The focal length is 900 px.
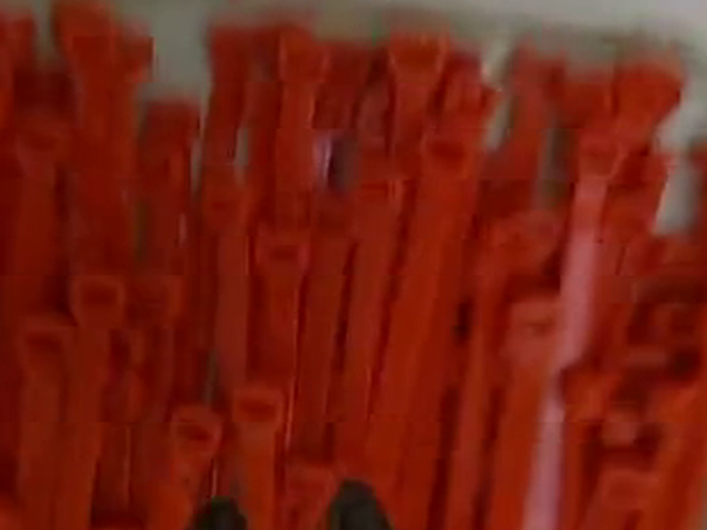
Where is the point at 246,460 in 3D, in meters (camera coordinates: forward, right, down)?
(0.168, -0.020, 0.036)

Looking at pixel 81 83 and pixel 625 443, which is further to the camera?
pixel 625 443

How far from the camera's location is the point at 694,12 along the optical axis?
180 millimetres

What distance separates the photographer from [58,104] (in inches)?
6.19

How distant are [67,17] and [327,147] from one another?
5.2cm

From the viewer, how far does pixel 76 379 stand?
161 mm

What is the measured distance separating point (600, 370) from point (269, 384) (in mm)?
63

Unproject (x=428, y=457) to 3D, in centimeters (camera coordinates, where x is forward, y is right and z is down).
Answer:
(17.4, 1.4, 3.6)

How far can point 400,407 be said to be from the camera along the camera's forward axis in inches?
6.78

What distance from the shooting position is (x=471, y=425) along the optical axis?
6.80 inches

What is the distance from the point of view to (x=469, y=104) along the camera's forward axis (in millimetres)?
165

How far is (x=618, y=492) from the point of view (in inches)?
7.04

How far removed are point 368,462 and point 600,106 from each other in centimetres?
7.9

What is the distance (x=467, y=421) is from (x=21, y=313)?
8.5 cm

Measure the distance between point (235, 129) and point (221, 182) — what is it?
10 mm

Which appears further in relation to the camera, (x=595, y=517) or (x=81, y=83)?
(x=595, y=517)

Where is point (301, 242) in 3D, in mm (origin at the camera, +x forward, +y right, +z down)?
(164, -10, -4)

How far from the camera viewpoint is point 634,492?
0.18 m

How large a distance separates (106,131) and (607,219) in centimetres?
9.4

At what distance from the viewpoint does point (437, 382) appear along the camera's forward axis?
0.17 meters

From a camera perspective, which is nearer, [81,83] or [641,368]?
[81,83]
